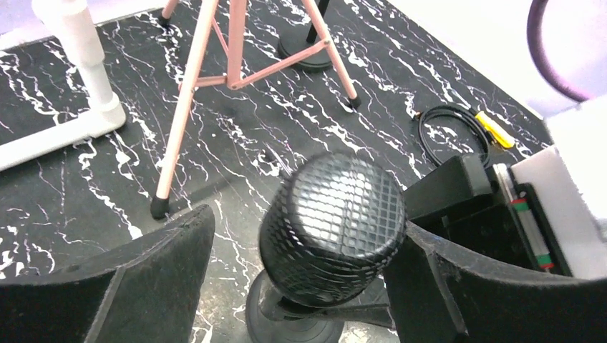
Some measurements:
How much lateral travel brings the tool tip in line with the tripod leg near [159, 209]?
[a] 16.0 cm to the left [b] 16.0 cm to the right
a
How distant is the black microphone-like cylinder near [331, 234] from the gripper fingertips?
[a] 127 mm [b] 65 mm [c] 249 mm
b
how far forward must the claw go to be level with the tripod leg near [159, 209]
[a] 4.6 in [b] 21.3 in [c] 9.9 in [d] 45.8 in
a
